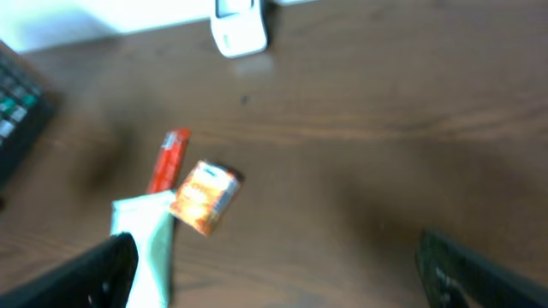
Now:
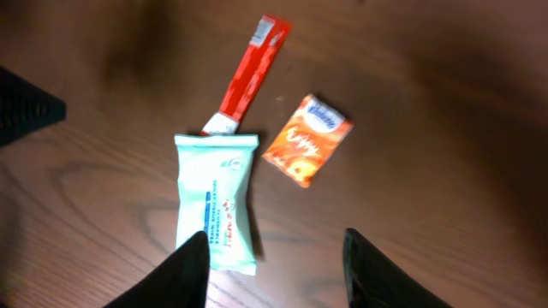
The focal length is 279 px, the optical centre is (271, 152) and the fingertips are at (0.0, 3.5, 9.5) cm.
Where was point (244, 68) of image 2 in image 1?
[162, 163]
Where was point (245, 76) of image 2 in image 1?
[163, 167]
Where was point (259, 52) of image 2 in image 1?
[171, 152]
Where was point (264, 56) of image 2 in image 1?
[175, 153]
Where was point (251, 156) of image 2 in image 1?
[168, 216]
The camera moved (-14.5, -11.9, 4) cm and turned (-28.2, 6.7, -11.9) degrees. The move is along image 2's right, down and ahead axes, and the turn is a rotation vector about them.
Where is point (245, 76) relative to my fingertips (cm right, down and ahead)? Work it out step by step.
Same point in image 1: (163, 167)
Lens distortion: small
Without the rotation = (163, 167) rotated by (28.2, -6.7, 11.9) degrees = (121, -14)
Parallax in x = 121 - 245 = -124 px
Pixels from centre = 121 - 271 = -150 px
Depth = (focal length * move right - pixels from centre * move ahead) / parallax = (279 * (-14.5) - (-150) * 4) / (-124) = (-4045.5 - (-600)) / (-124) = -3445.5 / (-124) = 27.8 cm
Right of the camera = (x - centre x) * depth / focal length = (245 - 271) * 27.8 / 279 = -2.6 cm
Down from the camera = (y - centre y) * depth / focal length = (76 - 152) * 27.8 / 279 = -7.6 cm
From the fingertips = (right, down, depth) - fingertips = (-2.6, -7.6, 27.8) - (0.0, 3.5, 9.5) = (-2.6, -11.1, 18.3) cm
Between the fingers? no
